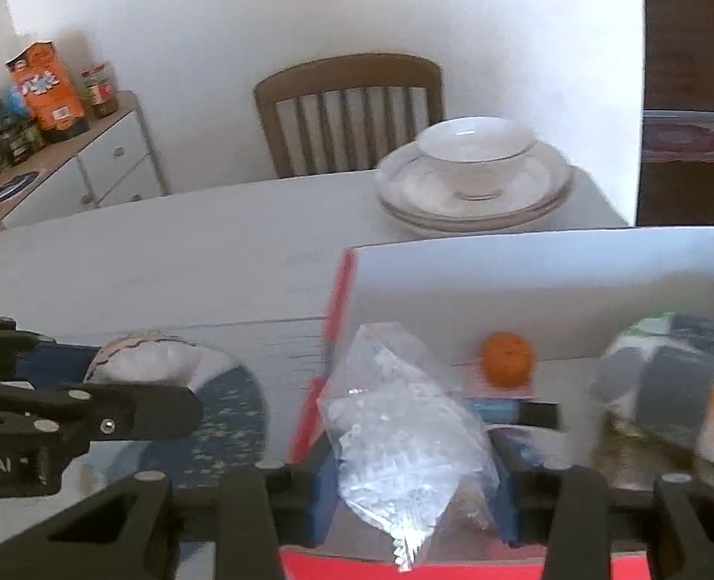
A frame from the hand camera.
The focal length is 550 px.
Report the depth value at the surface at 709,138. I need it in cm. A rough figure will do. 232
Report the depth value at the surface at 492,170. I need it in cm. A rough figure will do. 48
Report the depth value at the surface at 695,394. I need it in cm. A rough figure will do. 25
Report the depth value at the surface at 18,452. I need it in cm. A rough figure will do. 11
